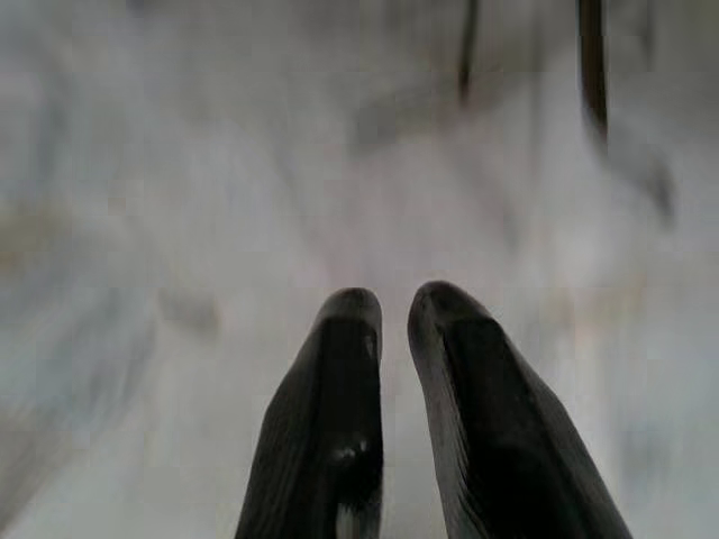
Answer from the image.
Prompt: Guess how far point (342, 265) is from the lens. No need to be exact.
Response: Looks like 82 cm.

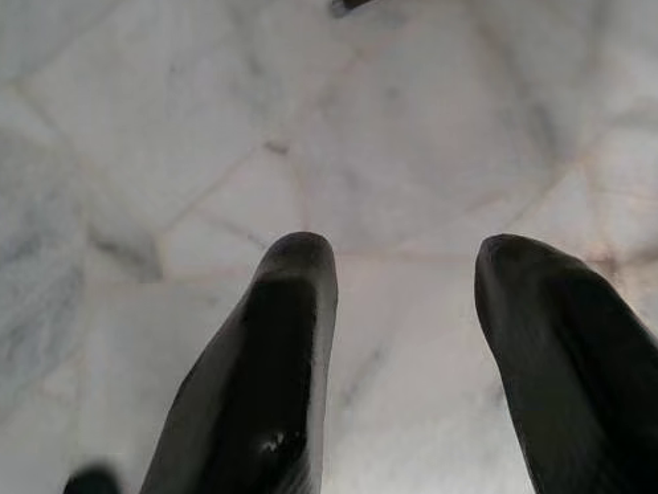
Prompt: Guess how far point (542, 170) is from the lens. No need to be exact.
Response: Looks like 74 cm.

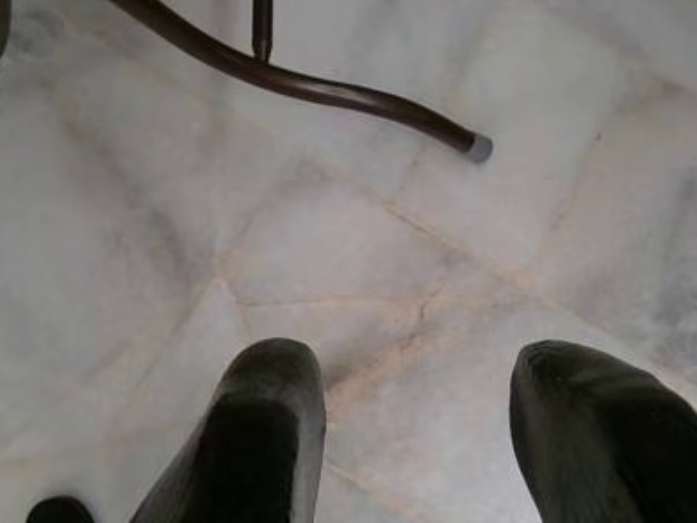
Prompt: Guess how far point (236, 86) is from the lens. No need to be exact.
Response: Looks like 77 cm.

